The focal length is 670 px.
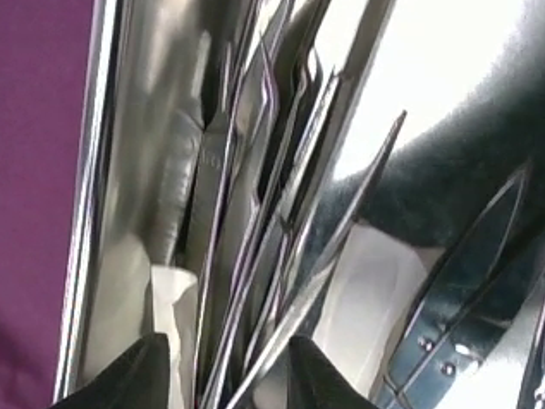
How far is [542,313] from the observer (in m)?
0.14

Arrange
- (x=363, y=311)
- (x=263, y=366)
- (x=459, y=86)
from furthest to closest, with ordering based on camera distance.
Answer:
1. (x=263, y=366)
2. (x=363, y=311)
3. (x=459, y=86)

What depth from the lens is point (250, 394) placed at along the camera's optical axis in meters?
0.19

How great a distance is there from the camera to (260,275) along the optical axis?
172 mm

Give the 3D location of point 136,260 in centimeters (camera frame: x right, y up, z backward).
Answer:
(-3.5, -1.5, -17.3)

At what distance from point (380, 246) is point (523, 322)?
3.5 centimetres

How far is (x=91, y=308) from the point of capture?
0.16m

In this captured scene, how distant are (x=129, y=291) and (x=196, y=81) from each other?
59 mm

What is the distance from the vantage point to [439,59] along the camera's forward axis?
0.13 meters

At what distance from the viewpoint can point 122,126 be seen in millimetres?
141

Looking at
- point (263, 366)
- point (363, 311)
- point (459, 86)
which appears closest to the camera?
point (459, 86)

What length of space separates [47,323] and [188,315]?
3.31 inches

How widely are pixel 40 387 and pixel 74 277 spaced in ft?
0.37

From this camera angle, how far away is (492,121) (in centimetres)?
13.3

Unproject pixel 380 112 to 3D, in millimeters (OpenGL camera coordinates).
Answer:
(23, 19, -144)

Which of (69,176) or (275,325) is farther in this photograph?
(69,176)

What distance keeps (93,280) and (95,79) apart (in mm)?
52

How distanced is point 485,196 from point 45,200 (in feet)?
0.44

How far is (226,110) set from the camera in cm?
15.5

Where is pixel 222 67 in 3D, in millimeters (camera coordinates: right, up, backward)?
(-11, 30, -152)

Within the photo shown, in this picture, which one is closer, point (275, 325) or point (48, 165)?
point (275, 325)

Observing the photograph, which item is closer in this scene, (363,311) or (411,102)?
(411,102)

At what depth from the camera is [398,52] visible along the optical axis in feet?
0.45
